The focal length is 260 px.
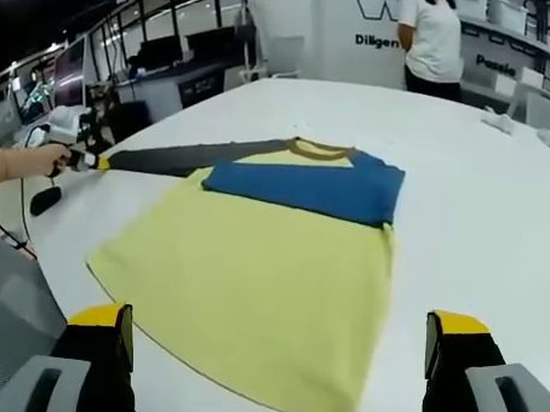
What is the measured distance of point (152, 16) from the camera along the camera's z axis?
335.8 cm

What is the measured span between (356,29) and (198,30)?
256.9 centimetres

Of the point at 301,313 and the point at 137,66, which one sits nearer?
the point at 301,313

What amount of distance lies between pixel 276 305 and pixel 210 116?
653mm

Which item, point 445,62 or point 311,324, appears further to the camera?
point 445,62

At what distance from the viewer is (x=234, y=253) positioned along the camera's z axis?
0.961ft

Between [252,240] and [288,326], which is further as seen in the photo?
[252,240]

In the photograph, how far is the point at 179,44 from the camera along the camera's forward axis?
2.503m

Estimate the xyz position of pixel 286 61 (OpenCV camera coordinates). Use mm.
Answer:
(111, -1374, 2155)

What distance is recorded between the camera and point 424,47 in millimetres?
1060

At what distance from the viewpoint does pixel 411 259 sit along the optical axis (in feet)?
0.853

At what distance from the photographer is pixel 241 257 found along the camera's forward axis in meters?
0.287

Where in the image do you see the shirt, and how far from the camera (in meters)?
(261,285), 0.255 meters

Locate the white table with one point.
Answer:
(503, 218)

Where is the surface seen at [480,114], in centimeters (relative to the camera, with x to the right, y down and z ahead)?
(77.4, -33.3, 68.6)

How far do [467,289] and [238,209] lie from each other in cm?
31.3

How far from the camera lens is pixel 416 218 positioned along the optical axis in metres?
0.313

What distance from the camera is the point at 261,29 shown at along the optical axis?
215.6cm

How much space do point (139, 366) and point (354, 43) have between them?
2.845 m
